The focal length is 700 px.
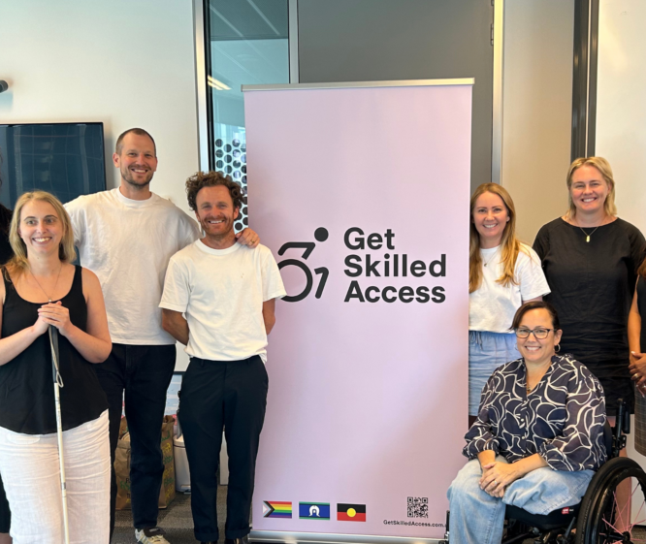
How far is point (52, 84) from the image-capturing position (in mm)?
4465

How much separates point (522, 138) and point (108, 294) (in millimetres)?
2489

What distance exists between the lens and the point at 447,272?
2994 mm

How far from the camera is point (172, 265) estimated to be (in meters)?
2.86

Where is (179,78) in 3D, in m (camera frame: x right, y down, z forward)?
(-0.87, -1.17, 4.38)

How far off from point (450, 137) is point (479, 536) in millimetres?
1614

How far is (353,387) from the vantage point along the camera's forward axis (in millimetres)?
3071

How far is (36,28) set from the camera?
14.7 feet

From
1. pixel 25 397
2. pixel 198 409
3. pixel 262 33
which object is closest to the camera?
pixel 25 397

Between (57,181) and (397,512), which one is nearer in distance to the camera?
(397,512)

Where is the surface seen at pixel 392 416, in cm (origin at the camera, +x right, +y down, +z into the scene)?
(31, 64, 304)

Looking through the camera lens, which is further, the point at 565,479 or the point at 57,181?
the point at 57,181

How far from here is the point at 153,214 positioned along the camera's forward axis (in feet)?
9.93

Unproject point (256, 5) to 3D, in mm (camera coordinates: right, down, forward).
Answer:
(-397, -1603, 4357)

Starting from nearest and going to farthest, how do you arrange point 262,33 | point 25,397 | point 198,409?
point 25,397 → point 198,409 → point 262,33

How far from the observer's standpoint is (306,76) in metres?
4.30

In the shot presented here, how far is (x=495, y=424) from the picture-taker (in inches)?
102

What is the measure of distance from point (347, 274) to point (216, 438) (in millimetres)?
896

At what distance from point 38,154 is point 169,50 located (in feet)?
3.37

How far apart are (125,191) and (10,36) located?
7.02ft

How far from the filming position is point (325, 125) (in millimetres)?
3076

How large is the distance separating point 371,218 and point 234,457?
3.86ft

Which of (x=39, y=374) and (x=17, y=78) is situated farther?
(x=17, y=78)
